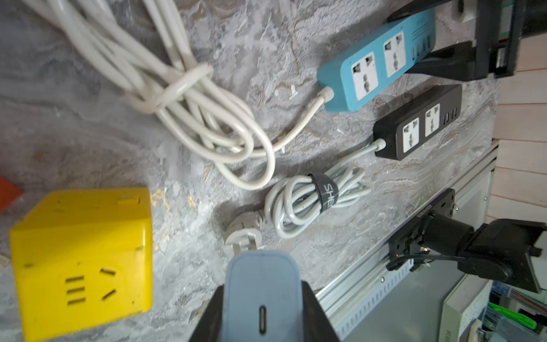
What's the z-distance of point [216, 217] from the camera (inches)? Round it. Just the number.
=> 8
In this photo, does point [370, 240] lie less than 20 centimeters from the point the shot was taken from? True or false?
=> false
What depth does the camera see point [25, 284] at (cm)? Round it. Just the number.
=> 9
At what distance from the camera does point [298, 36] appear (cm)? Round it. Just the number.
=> 20
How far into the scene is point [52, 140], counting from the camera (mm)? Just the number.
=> 130
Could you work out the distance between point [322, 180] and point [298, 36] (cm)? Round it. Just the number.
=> 13
